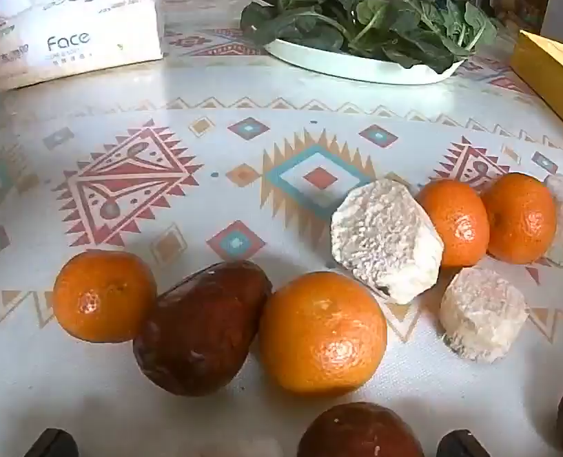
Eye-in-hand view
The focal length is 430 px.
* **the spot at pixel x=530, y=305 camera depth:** 5.8 in
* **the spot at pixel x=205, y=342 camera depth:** 3.9 in
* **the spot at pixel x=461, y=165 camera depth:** 8.4 in
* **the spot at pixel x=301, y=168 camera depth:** 7.8 in
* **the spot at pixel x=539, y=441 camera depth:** 4.2 in
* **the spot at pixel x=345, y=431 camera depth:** 3.3 in
